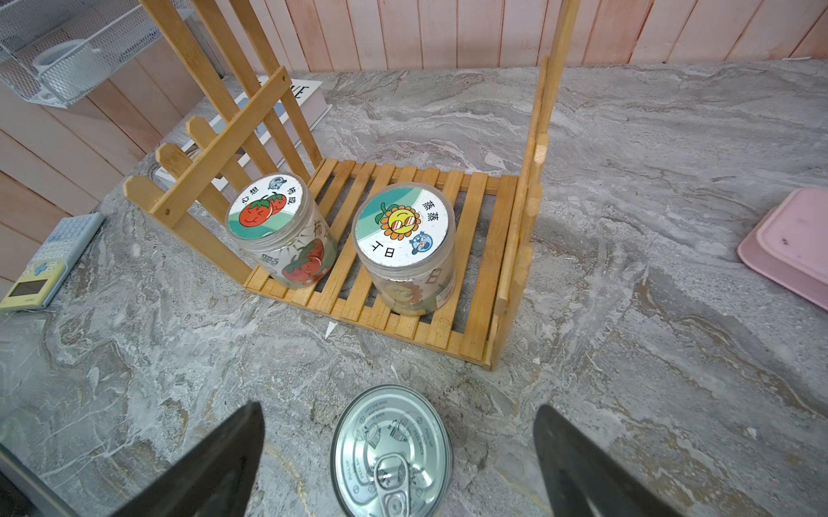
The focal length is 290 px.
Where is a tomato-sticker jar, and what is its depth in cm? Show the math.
Position in the image: (277, 225)
Opposite edges: (255, 258), (315, 203)
Span in pixels = sqrt((315 - 255)**2 + (258 - 203)**2) = 81 px
Physical span ~ 7.4 cm
Distance from the camera = focal length * physical span / span in pixels = 290 * 7.4 / 81 = 26.5 cm
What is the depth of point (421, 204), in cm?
23.7
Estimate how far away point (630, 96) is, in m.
0.402
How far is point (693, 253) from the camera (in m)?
0.279
